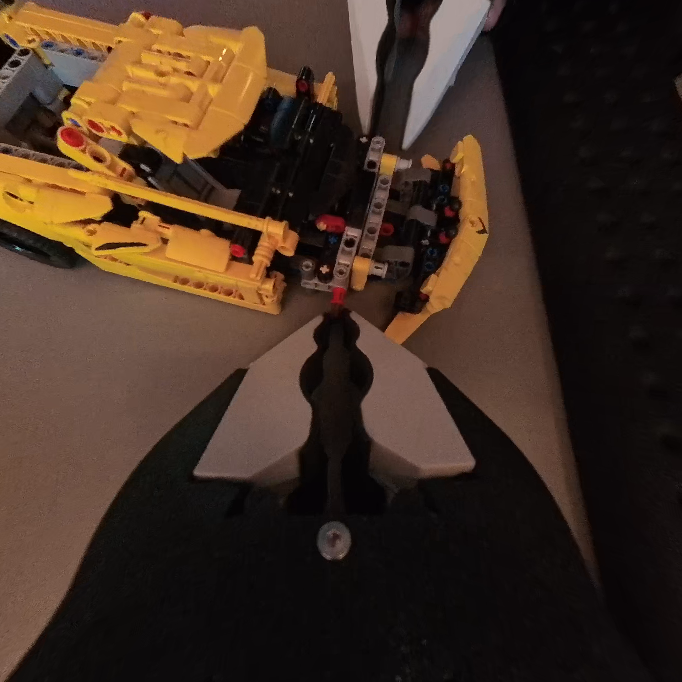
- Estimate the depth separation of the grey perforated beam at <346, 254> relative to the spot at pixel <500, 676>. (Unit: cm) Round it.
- 10 centimeters.
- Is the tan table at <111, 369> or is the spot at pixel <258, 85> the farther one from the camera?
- The tan table at <111, 369>.
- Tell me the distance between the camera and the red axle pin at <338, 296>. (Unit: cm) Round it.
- 14 centimeters.
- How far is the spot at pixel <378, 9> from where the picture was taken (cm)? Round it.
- 14 centimeters.
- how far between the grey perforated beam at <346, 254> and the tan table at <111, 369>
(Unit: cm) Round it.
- 13 centimeters.
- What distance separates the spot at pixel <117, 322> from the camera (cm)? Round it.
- 15 centimeters.
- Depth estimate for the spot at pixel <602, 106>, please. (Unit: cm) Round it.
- 17 centimeters.
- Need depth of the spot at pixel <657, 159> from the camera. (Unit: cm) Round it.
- 16 centimeters.
